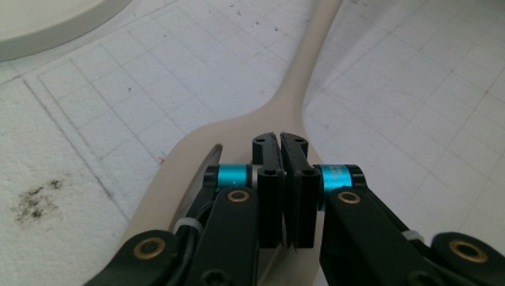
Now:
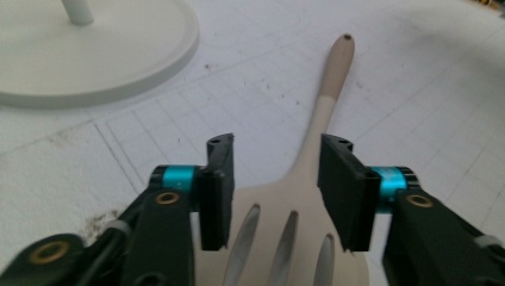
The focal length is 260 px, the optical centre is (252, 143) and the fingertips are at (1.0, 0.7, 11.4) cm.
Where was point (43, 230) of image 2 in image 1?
out of view
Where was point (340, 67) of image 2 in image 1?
out of view
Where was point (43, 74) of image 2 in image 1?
out of view
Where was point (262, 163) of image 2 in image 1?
[233, 106]
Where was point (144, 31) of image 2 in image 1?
out of view
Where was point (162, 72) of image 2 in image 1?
[102, 6]
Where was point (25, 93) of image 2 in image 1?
out of view
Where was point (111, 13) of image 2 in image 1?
out of view
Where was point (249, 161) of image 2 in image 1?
[217, 105]
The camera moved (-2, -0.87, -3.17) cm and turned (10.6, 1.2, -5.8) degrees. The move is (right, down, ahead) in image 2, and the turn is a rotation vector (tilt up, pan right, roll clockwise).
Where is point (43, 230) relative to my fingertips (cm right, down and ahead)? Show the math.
Same point in image 1: out of view, so can't triangulate
Depth by eye ≈ 13.5 cm
Right of the camera ≈ -11.0 cm
Down from the camera ≈ 4.6 cm
Offset = (right, down, depth) - fingertips = (-11.0, 4.6, 13.5) - (1.0, 0.7, 11.4) = (-12.0, 3.9, 2.1) cm
Between the fingers? no
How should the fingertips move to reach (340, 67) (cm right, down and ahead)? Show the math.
Same point in image 1: out of view, so can't triangulate
Depth by eye ≈ 24.7 cm
Right of the camera = (x - centre x) × depth / focal length = (340 - 252) × 24.7 / 260 = 8.4 cm
Down from the camera = (y - centre y) × depth / focal length = (67 - 143) × 24.7 / 260 = -7.2 cm
Offset = (right, down, depth) - fingertips = (8.4, -7.2, 24.7) - (1.0, 0.7, 11.4) = (7.4, -7.9, 13.3) cm
Between the fingers? no
